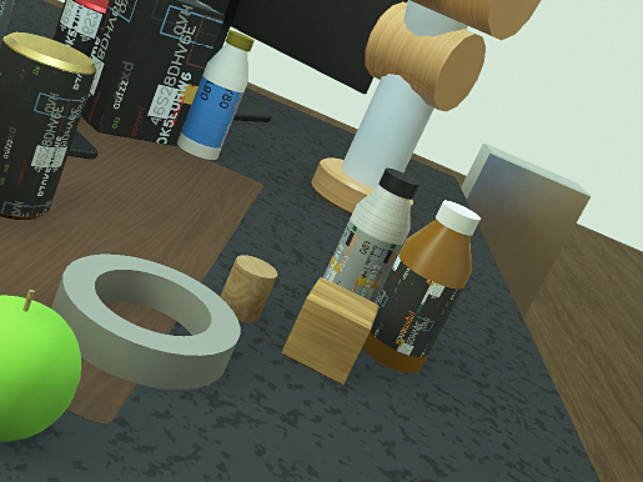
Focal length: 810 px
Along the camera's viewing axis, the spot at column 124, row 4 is 82 cm out.
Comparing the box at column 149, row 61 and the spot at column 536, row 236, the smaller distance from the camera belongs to the box at column 149, row 61.
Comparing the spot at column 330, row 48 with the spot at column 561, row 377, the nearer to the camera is the spot at column 330, row 48.
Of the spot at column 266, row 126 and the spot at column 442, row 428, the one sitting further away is the spot at column 266, row 126.
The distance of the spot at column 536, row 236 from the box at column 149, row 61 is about 148 cm.
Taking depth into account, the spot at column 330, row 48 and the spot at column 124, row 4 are 36 cm apart.
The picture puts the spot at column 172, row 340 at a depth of 47 cm.
